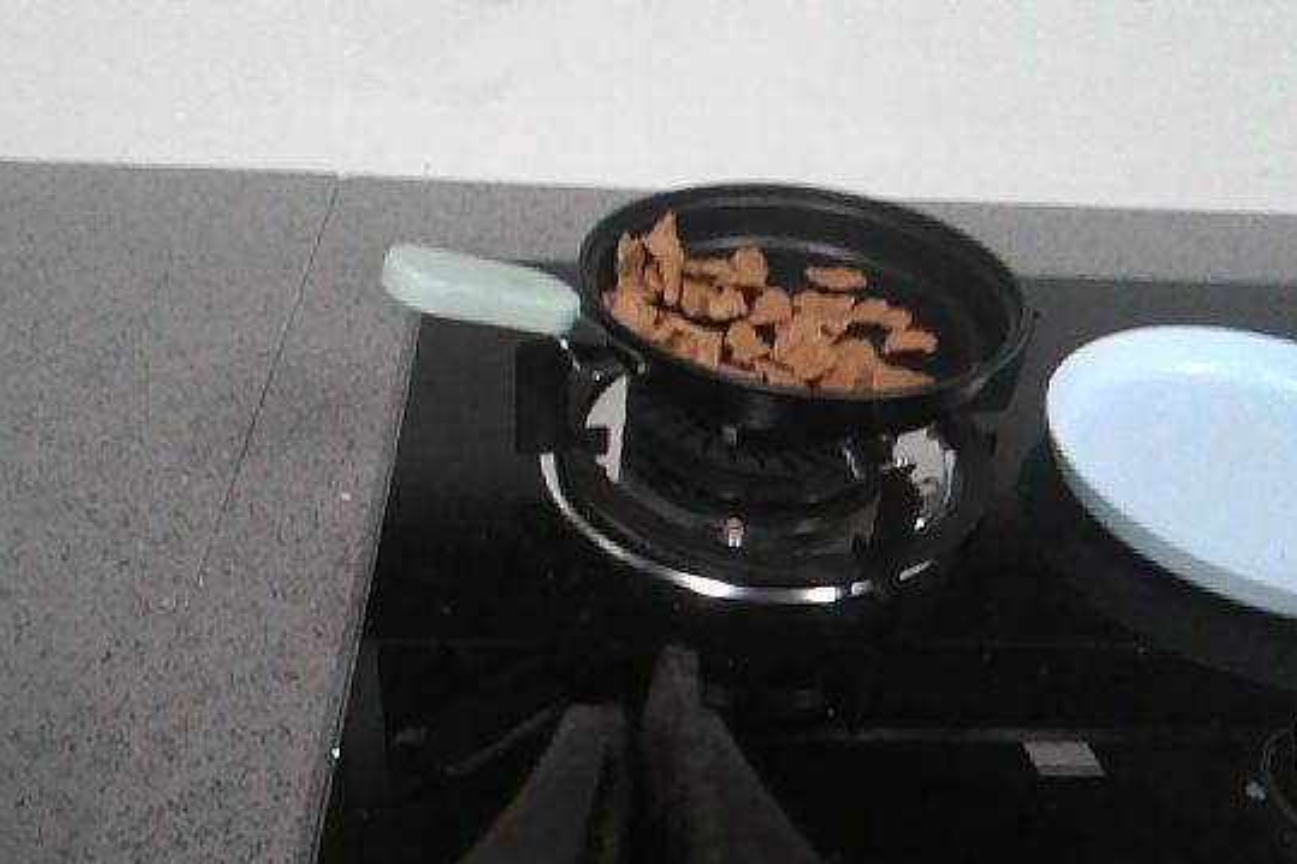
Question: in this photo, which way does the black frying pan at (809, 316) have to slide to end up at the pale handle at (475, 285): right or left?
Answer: left

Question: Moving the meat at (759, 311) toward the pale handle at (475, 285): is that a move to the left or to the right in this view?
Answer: left

